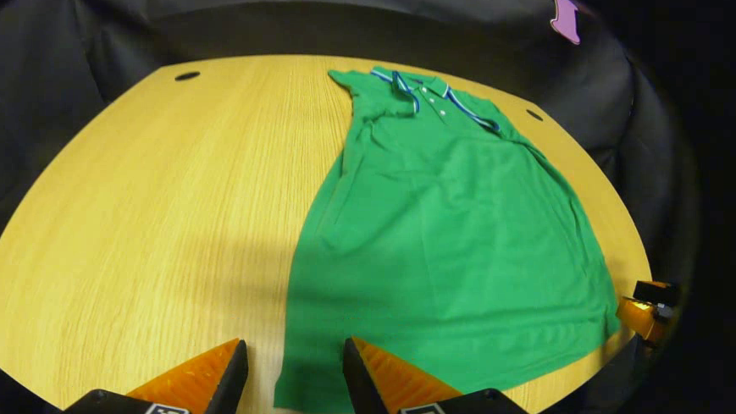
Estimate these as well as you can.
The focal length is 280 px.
Q1. Distance from camera: which is greater, the spot at <317, 177> or the spot at <360, 41>?
A1. the spot at <360, 41>

Q2. Distance from camera: which is greater, the wooden bench at <160, 207> or the spot at <514, 140>?
A2. the spot at <514, 140>

Q3. Distance from camera: which is greater, the spot at <149, 212> or the spot at <233, 295>?
A3. the spot at <149, 212>

Q4. Distance from camera: which is greater, the green shirt at <446, 240> or the spot at <401, 333>?
A4. the green shirt at <446, 240>

Q5. How far from the camera would you say the spot at <237, 227> is? Roughly is fine.
A5. That's 181 mm.

Q6. I'm wondering how far the green shirt at <446, 240> is from the wooden bench at <160, 207>. Roughly is fine.
A6. Around 239 mm, point to point.

